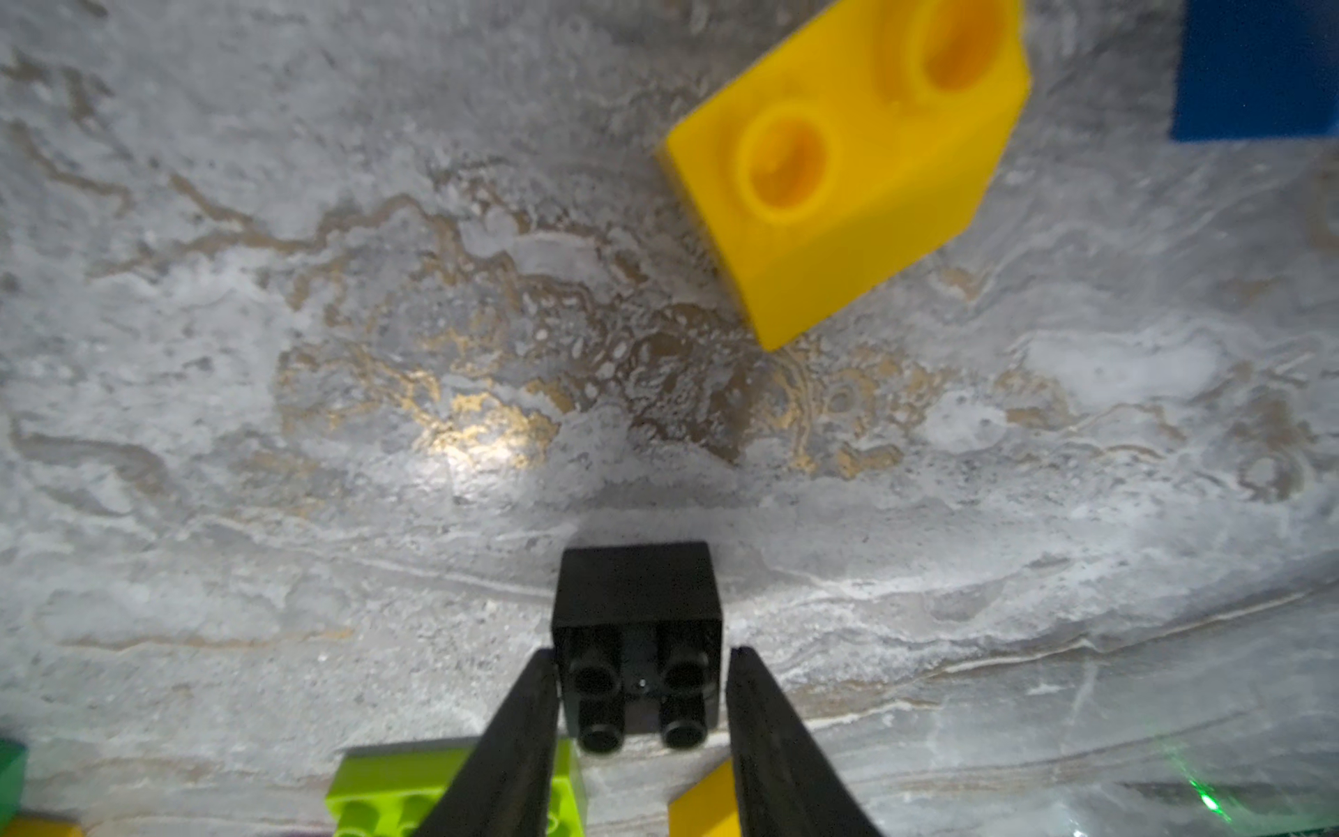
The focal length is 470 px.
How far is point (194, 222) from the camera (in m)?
0.073
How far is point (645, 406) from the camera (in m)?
0.089
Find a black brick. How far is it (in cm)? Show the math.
Position in the image: (637, 616)
Edge pixels: (557, 652), (721, 643)
Size in pixels = sqrt((721 - 557)^2 + (652 - 643)^2) = 164 px
Actual size: about 3.1 cm
Depth = focal length * actual size / size in pixels = 470 * 3.1 / 164 = 8.9 cm
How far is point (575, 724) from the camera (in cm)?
9.2
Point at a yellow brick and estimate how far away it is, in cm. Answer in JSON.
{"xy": [848, 166], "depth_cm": 4.8}
